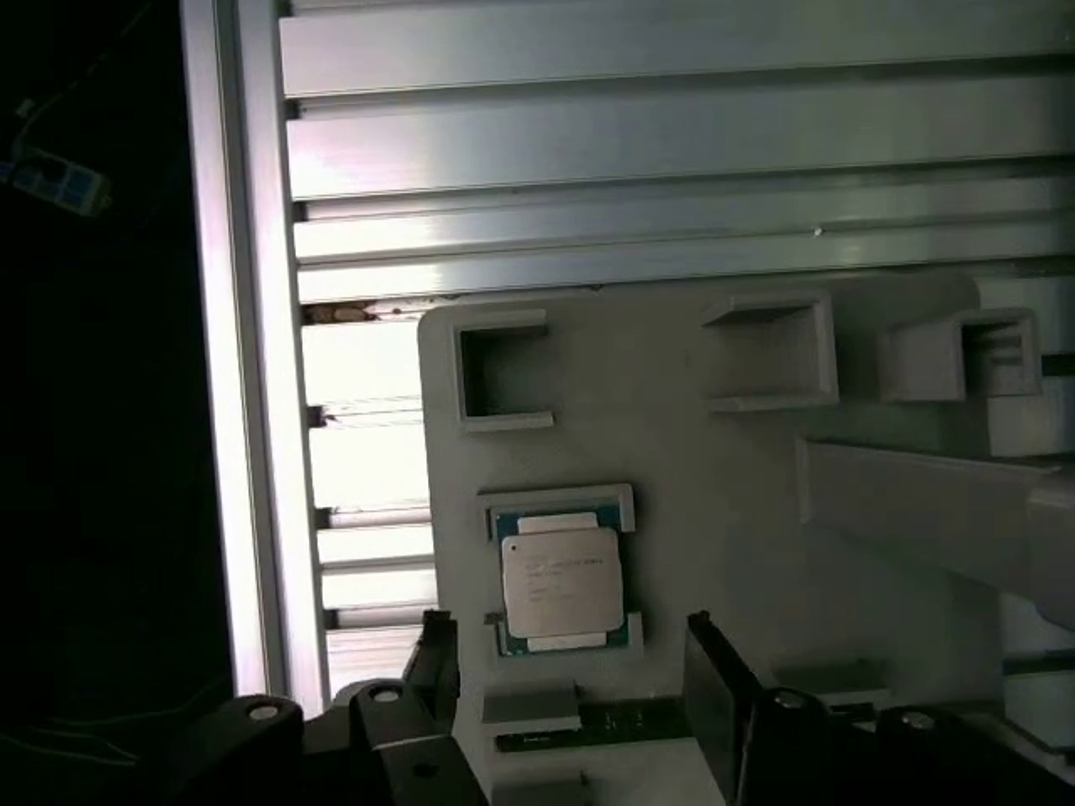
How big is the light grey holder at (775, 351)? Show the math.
True size ~ 3.8 cm
Edges: (766, 292), (774, 408)
Size in pixels = sqrt((774 - 766)**2 + (408 - 292)**2) = 116 px
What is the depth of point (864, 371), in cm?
25.5
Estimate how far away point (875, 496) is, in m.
0.202
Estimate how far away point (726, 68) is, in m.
0.257
